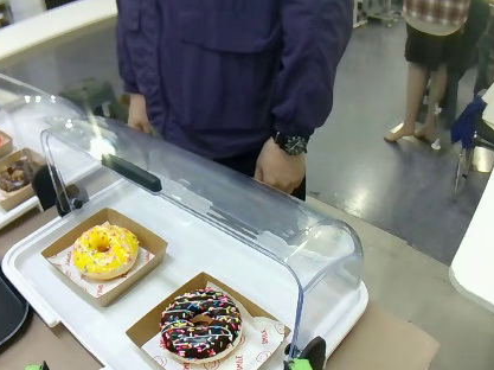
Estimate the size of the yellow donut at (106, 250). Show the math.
Physical size ≈ 9.5 cm
Edge pixels: (72, 252), (138, 252)
Size in pixels = 138 - 72 = 66 px
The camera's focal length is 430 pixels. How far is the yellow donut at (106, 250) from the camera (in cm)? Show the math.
Distance = focal length · physical size / size in pixels = 430 · 9.5 / 66 = 61.9 cm
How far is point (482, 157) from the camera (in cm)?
207.4
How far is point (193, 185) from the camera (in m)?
0.447
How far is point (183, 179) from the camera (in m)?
0.454
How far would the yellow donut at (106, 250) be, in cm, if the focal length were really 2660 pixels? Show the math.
Distance = focal length · physical size / size in pixels = 2660 · 9.5 / 66 = 382.9 cm
